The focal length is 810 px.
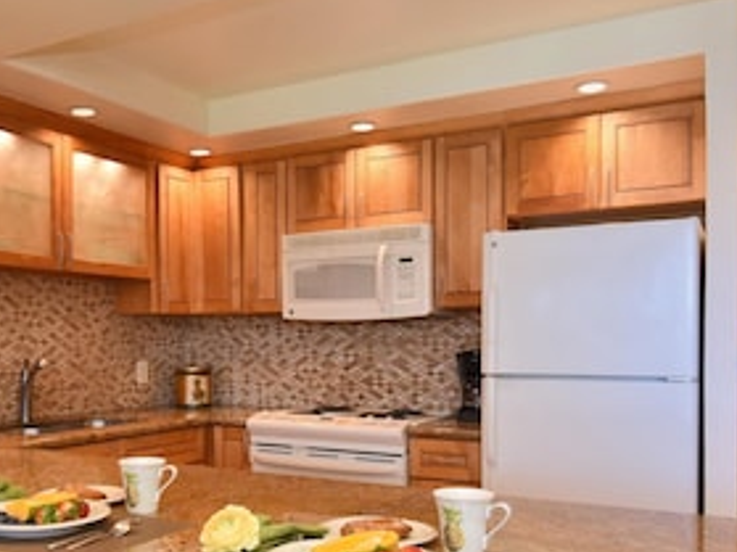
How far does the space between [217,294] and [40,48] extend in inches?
64.3

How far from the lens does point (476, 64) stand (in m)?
3.23

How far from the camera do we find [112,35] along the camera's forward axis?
9.67ft

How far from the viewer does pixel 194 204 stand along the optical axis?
13.6ft

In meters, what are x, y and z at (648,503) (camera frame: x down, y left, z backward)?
(0.78, -0.95, -2.78)

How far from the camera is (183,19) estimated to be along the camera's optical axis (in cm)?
289

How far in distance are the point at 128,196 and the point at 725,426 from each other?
8.76 feet

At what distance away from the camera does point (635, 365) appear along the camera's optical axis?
9.30 feet

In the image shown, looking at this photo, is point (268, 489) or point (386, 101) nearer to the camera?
point (268, 489)

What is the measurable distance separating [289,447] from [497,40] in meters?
1.84

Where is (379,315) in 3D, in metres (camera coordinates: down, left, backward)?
(0.19, -0.04, -3.58)

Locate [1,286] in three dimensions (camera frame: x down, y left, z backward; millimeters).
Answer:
(49, 1626, -3444)

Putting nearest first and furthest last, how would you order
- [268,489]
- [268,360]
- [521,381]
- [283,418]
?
1. [268,489]
2. [521,381]
3. [283,418]
4. [268,360]

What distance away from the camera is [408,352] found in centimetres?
403

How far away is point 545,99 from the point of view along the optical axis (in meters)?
3.26

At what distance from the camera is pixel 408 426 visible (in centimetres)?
332

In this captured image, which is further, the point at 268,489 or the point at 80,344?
the point at 80,344

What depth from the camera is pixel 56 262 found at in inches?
131

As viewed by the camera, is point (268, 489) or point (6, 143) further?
point (6, 143)

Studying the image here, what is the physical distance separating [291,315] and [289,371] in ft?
1.96

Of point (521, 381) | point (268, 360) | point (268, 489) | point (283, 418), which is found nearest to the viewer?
point (268, 489)

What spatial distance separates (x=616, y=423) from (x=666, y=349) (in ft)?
0.98

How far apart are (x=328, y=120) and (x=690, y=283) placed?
5.31 ft
